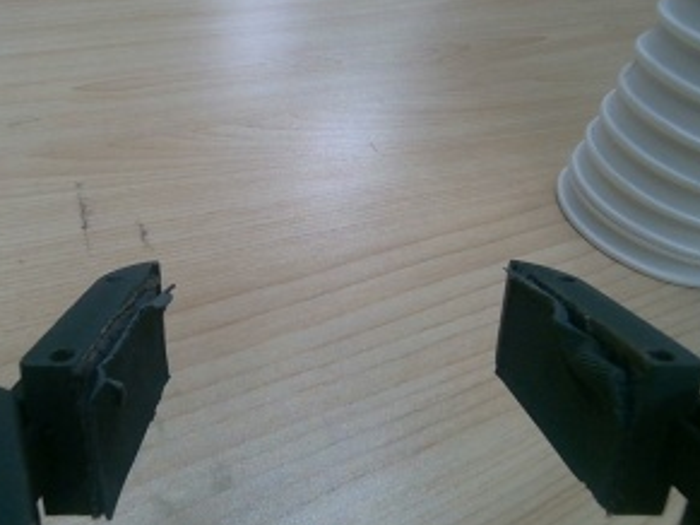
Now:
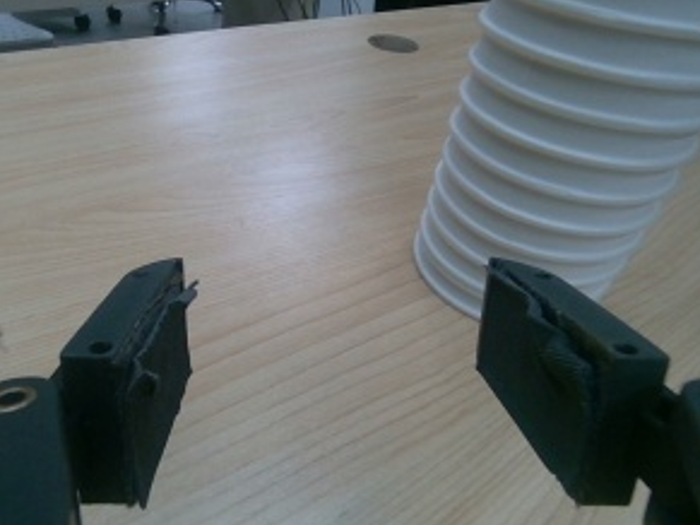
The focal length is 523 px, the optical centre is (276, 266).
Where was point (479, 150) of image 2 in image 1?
[676, 78]
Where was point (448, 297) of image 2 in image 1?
[599, 242]
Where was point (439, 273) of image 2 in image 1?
[590, 215]
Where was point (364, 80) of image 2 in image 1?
[487, 17]
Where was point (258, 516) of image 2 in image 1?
[417, 431]
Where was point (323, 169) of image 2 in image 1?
[452, 103]
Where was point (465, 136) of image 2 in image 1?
[657, 62]
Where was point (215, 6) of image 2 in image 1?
out of view
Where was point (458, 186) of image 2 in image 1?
[634, 120]
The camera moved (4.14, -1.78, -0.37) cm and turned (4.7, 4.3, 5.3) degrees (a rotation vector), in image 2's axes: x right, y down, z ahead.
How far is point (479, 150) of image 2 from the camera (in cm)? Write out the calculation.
Same point in image 1: (676, 78)
Lens distortion: small
Corrected for the turn = (676, 78) rotated by (-4.7, -4.3, -5.3) degrees = (592, 102)
Disparity in x = 592 − 479 = 113 px
Pixels from centre = 592 − 276 = 316 px
Depth = (focal length × move right − pixels from centre × move ahead) / disparity = (523 × 4.14 − 316 × (-0.37)) / 113 = (2165.22 − (-116.92)) / 113 = 2282.14 / 113 = 20.2 cm
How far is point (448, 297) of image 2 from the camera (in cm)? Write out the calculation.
Same point in image 1: (599, 242)
Lens distortion: small
Corrected for the turn = (599, 242) rotated by (-4.7, -4.3, -5.3) degrees = (545, 258)
Disparity in x = 545 − 448 = 97 px
Pixels from centre = 545 − 276 = 269 px
Depth = (focal length × move right − pixels from centre × move ahead) / disparity = (523 × 4.14 − 269 × (-0.37)) / 97 = (2165.22 − (-99.53)) / 97 = 2264.75 / 97 = 23.3 cm
